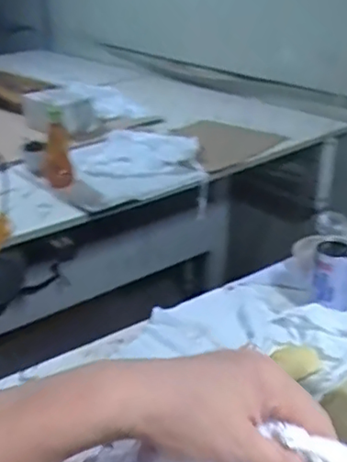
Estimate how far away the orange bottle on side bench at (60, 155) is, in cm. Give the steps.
Edges: (53, 123), (60, 188)
Actual size ≈ 15.1 cm
Apparent size = √((60 − 53)² + (188 − 123)²) = 65 px
Focal length ≈ 580 px
Distance = focal length × actual size / apparent size = 580 × 15.1 / 65 = 134.7 cm
